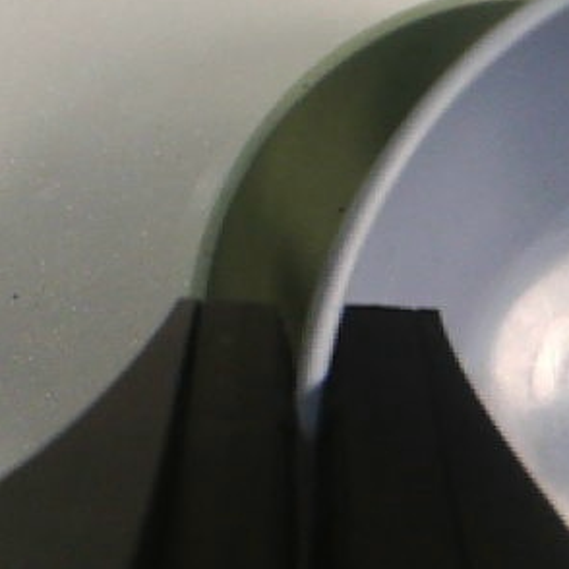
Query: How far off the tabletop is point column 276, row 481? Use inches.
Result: 5.6
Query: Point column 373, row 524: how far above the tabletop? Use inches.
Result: 5.9
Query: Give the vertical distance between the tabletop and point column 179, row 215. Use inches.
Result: 0.0
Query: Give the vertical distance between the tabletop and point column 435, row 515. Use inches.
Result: 5.9
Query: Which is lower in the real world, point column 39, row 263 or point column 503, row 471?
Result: point column 39, row 263
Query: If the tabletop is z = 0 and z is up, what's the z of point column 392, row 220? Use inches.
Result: 3.7
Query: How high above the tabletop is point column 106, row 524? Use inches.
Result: 6.1
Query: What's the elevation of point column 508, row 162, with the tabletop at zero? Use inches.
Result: 3.4
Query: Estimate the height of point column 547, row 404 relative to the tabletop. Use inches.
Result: 2.7
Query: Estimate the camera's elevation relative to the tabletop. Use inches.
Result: 9.0
